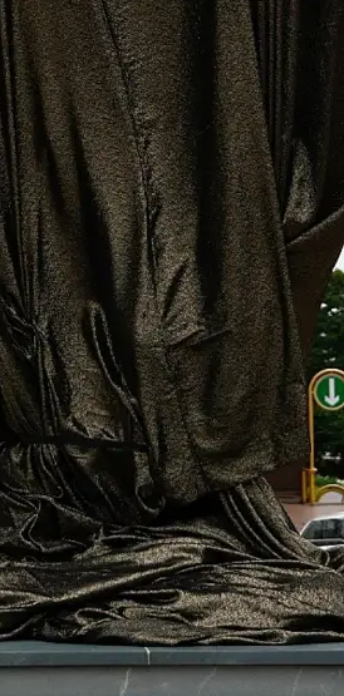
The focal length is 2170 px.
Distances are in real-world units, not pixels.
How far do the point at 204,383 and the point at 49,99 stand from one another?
3.40ft

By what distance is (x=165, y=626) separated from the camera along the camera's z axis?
6.42m

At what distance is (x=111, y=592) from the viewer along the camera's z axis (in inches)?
256

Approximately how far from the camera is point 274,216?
22.7 ft

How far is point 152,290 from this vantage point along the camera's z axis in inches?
272

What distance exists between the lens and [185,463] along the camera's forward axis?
22.4 ft

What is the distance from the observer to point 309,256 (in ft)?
23.3

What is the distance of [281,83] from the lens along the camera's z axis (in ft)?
23.5

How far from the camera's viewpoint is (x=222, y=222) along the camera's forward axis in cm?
697

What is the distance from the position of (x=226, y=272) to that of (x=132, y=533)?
88 cm

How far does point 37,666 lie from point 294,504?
139ft

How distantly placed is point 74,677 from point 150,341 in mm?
1146

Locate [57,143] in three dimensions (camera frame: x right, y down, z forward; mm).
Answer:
(-368, -656, 6945)

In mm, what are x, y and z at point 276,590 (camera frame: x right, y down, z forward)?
(315, 729, 6575)

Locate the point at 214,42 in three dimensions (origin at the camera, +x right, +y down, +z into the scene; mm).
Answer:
(137, -994, 7021)

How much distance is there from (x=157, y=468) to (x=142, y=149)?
103 cm

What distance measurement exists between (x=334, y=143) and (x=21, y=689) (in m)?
2.22

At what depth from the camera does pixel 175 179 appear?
6.99 metres
